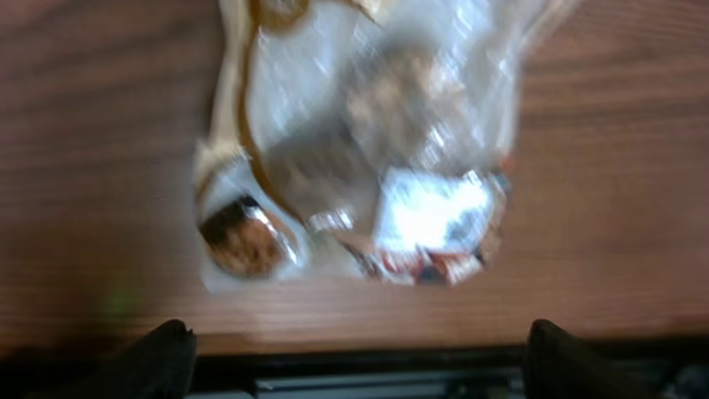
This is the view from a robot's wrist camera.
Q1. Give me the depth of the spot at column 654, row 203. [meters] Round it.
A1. 0.22

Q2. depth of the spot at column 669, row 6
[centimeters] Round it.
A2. 16

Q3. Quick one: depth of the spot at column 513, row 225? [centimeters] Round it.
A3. 22

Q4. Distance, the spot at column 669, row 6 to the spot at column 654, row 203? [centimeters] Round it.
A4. 11

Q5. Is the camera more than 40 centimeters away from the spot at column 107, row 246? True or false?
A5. False.

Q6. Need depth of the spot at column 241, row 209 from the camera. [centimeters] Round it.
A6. 16

